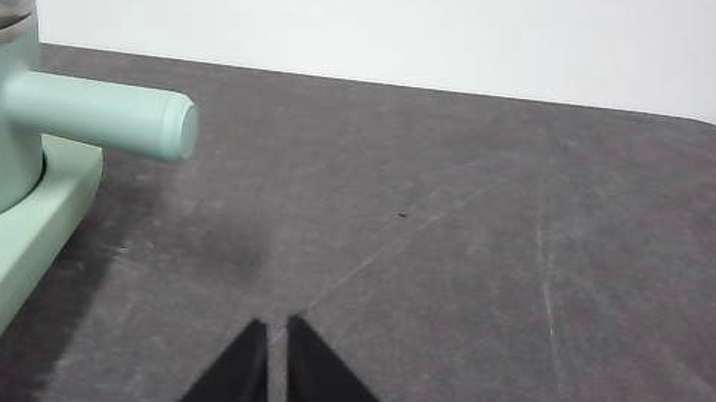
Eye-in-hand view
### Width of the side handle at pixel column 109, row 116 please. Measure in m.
0.029 m

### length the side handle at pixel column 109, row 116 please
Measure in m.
0.086 m

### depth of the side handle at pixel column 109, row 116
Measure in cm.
29.2 cm

